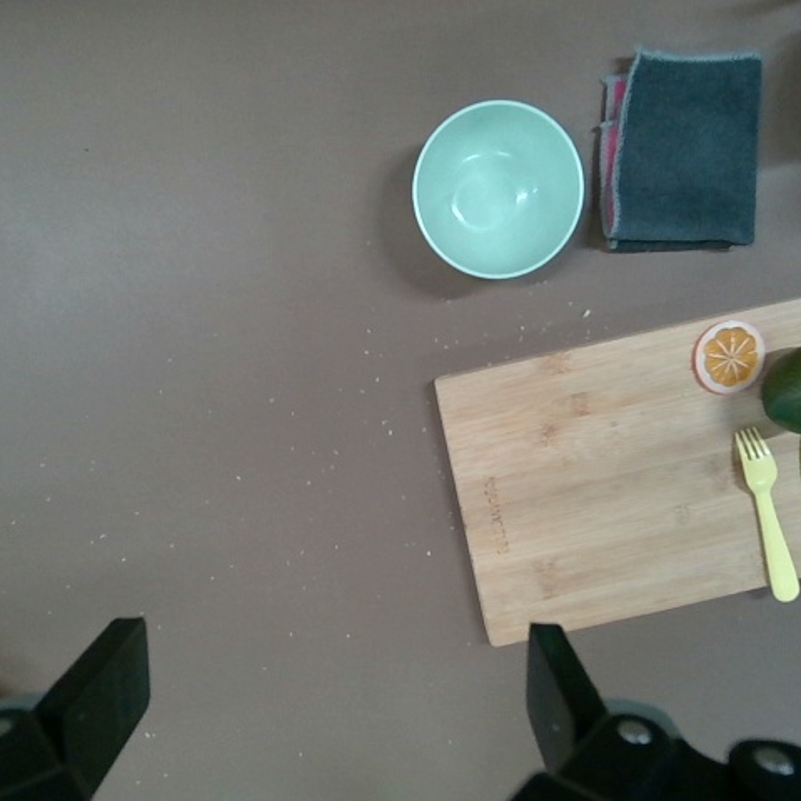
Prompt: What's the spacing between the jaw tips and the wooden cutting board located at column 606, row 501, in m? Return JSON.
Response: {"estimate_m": 0.415}

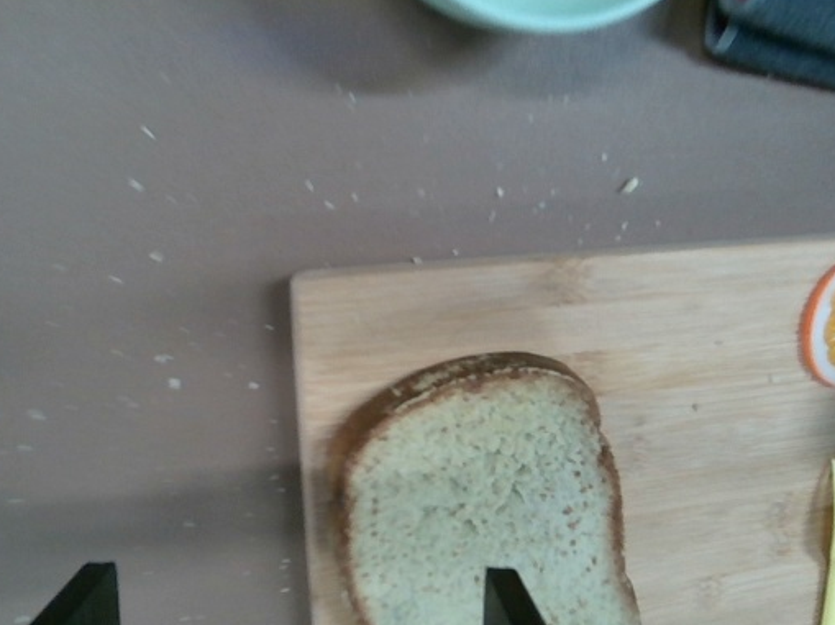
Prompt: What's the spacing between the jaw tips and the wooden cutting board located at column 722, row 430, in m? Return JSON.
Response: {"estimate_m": 0.195}

